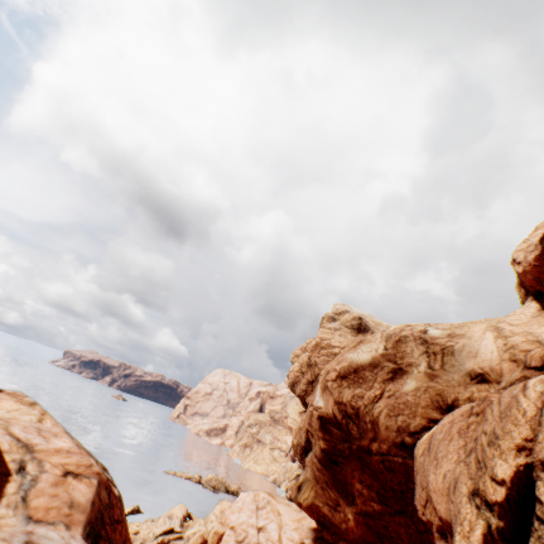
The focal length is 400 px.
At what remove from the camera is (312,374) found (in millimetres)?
69415

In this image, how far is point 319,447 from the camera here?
27478mm

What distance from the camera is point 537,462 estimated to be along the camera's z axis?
520 inches

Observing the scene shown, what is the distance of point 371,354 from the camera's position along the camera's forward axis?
86.8 ft

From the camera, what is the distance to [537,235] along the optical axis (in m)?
22.5

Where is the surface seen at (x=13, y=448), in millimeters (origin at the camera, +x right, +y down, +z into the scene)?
(-7813, 5368, 10973)

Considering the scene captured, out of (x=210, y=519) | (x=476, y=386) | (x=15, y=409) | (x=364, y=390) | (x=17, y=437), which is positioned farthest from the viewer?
(x=210, y=519)

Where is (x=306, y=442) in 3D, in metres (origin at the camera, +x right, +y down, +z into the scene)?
(2.44, 13.15, 30.65)

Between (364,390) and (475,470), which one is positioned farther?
(364,390)

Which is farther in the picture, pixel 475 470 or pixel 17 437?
pixel 475 470

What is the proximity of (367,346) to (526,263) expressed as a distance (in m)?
9.65

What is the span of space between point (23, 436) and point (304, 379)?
61.4 metres

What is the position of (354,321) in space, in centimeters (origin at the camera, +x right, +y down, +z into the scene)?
(1540, 1005, 8094)

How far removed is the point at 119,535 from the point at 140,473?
219ft

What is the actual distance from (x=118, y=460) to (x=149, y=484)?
11561 mm

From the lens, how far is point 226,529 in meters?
35.9

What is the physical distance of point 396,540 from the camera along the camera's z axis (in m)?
25.2

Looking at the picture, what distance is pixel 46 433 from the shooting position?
41.1 ft

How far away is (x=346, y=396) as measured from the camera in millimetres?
26266

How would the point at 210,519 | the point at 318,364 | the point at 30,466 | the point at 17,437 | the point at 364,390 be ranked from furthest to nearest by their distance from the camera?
1. the point at 318,364
2. the point at 210,519
3. the point at 364,390
4. the point at 17,437
5. the point at 30,466

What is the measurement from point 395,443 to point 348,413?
3193mm

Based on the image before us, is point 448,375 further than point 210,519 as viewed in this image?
No

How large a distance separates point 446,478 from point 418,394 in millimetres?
6804
